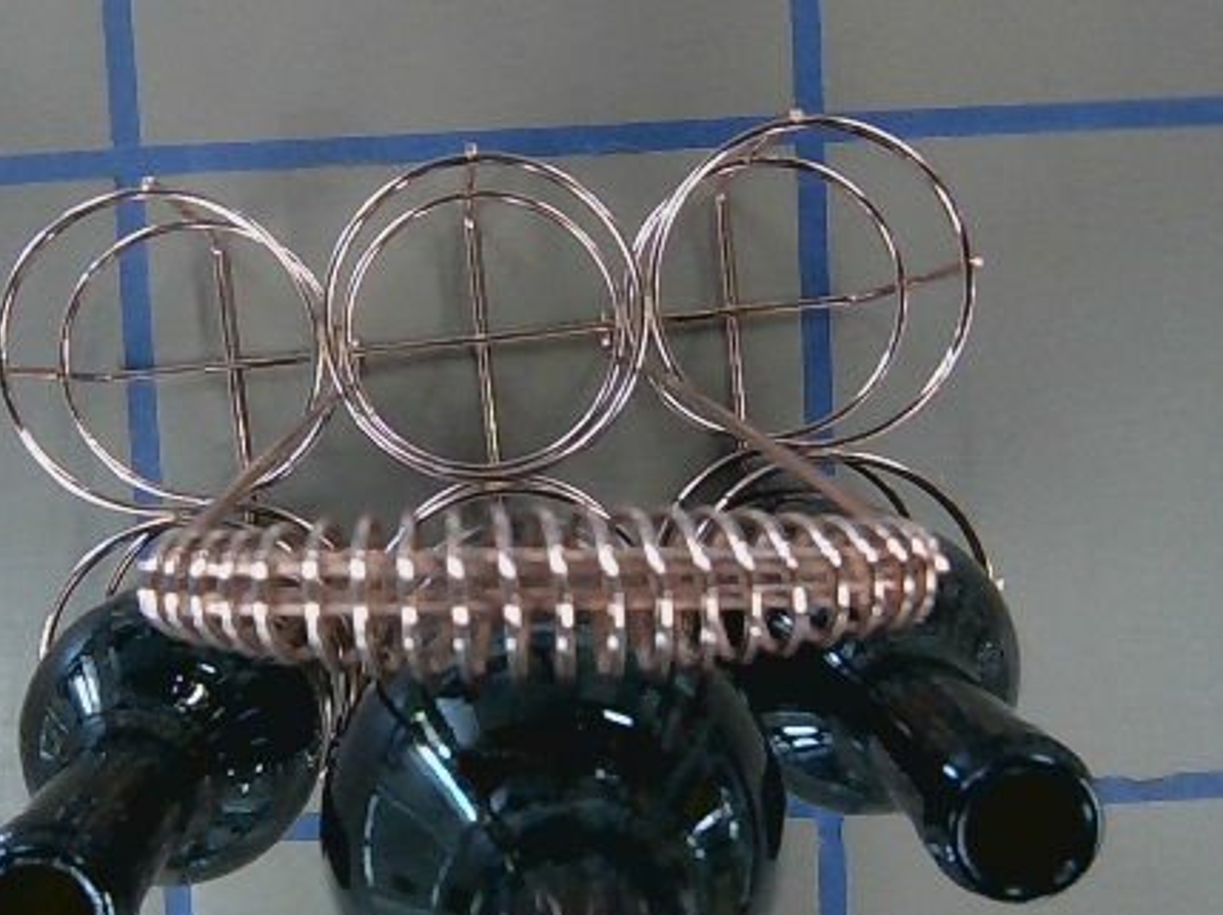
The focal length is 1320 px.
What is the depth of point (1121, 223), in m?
0.46
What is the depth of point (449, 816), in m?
0.18
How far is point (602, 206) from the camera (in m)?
0.44
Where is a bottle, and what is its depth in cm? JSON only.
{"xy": [172, 753], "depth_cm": 26.3}
